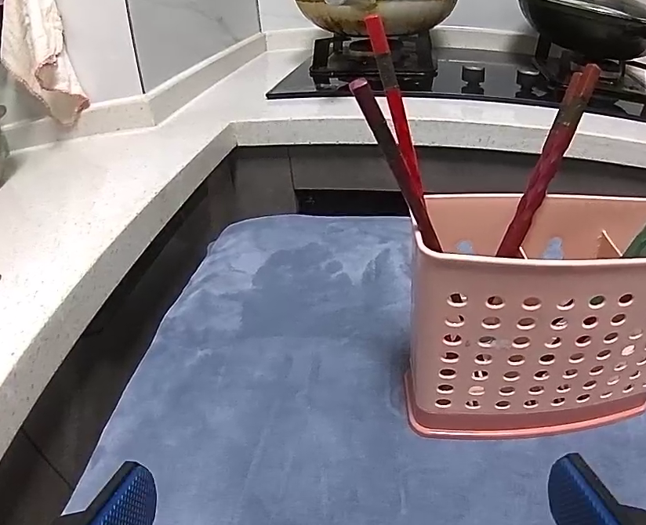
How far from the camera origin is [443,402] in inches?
11.15

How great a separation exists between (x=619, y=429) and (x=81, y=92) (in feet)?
2.71

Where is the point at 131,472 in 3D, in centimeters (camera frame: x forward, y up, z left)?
(9.4, -4.5, 4.4)

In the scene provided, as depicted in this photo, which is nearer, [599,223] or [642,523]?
[642,523]

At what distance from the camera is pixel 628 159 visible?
0.58 m

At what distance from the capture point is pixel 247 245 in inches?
19.51

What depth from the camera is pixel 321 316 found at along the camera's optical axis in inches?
15.88

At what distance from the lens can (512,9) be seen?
988 mm

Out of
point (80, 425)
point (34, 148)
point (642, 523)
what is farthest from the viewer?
point (34, 148)

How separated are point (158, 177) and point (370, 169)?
308 millimetres

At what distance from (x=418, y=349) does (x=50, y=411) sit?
31.2cm

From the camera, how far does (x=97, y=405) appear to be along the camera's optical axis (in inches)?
16.34

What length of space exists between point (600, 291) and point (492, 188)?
48.3 cm

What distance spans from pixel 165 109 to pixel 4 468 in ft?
1.95

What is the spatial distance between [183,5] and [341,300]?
668 mm

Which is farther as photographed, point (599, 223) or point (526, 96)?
point (526, 96)

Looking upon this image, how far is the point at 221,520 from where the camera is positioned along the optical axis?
262 millimetres

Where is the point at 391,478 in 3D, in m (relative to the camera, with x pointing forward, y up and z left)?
(0.275, -0.133, -0.042)

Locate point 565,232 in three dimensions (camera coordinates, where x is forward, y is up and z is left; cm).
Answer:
(26.9, 2.2, -14.7)

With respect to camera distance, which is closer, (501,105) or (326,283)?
(326,283)

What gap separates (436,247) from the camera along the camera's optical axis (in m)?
0.25

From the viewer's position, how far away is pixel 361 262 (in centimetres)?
45.8

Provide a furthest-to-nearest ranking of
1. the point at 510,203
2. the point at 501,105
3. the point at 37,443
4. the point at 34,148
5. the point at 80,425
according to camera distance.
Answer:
the point at 34,148 > the point at 501,105 > the point at 80,425 > the point at 37,443 > the point at 510,203
